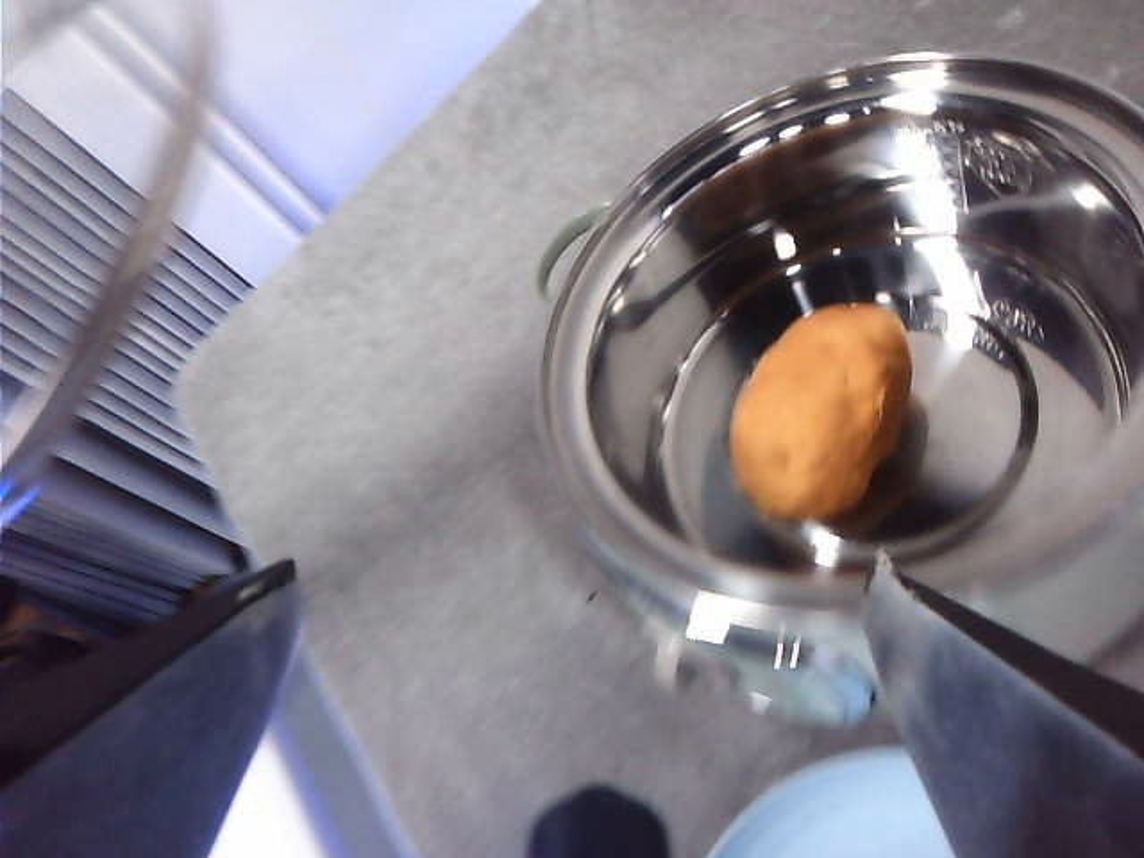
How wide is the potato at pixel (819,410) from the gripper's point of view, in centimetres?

About 6.2 centimetres, judging by the image.

